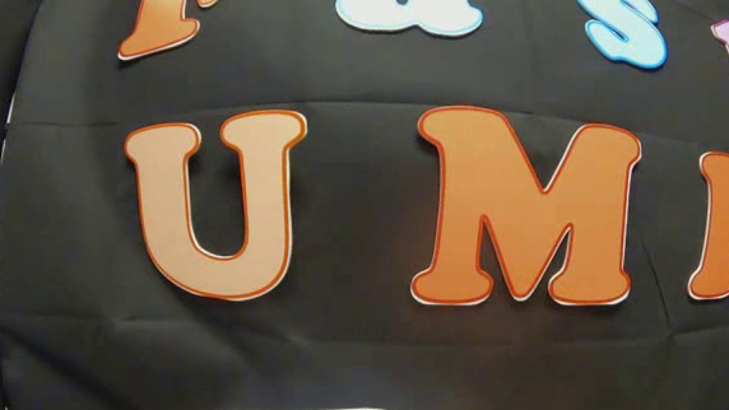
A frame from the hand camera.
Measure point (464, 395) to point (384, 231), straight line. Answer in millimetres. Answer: 336
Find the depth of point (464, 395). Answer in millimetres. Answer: 588
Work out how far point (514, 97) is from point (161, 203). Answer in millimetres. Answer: 587
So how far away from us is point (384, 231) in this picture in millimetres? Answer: 579
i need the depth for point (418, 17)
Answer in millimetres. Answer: 604
